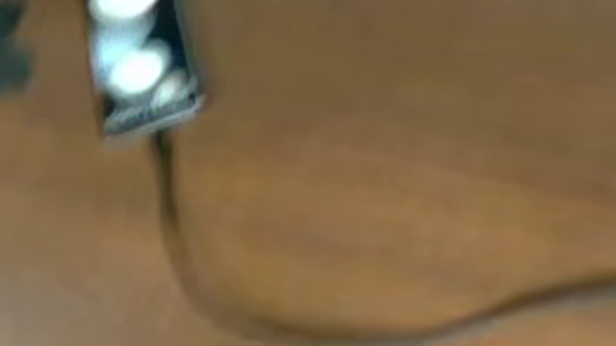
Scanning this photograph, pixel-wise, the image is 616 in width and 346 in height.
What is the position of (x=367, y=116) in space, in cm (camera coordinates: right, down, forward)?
(3.7, -3.5, 47.0)

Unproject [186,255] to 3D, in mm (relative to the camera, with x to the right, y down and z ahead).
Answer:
(-72, 49, 465)

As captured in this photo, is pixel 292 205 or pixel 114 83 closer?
pixel 292 205

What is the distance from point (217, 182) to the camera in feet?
1.57

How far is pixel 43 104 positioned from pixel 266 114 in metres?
0.17

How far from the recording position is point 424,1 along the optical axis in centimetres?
49.4

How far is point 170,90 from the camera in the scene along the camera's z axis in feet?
1.68

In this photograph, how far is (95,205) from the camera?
496 millimetres

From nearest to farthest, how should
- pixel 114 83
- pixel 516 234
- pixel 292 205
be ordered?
pixel 516 234 < pixel 292 205 < pixel 114 83

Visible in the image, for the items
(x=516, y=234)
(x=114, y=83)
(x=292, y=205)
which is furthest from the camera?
(x=114, y=83)

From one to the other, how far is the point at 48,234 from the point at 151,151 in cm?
8.4

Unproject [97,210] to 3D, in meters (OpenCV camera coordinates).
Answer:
(-0.134, 0.024, 0.494)

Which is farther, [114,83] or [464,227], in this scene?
[114,83]

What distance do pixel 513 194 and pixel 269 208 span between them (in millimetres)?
144

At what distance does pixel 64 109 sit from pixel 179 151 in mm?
99

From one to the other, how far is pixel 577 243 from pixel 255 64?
0.767 ft

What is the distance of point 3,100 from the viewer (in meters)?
0.55

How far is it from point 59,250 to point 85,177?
0.05m

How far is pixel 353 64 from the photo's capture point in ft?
1.60

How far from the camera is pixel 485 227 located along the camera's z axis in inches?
16.66

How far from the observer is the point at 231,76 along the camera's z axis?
20.02 inches

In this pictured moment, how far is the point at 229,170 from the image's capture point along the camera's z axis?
0.48 metres
